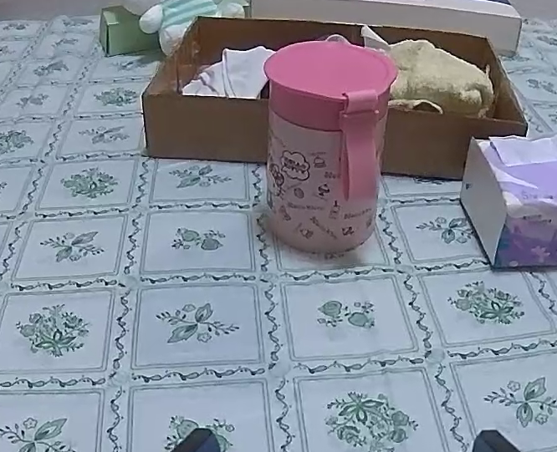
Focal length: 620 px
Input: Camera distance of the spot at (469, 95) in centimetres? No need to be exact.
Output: Approximately 56 cm.
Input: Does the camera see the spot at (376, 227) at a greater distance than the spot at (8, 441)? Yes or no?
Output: Yes.
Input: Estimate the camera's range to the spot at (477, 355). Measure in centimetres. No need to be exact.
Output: Approximately 38 cm.
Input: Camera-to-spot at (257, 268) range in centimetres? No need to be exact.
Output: Approximately 45 cm.
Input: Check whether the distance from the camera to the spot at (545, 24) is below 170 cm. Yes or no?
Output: Yes.
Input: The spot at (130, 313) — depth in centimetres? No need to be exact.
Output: Approximately 41 cm.
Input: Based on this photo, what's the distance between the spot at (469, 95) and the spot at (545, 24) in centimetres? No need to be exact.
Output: Approximately 47 cm.
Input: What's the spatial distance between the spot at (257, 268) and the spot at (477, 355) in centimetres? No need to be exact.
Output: Approximately 17 cm.
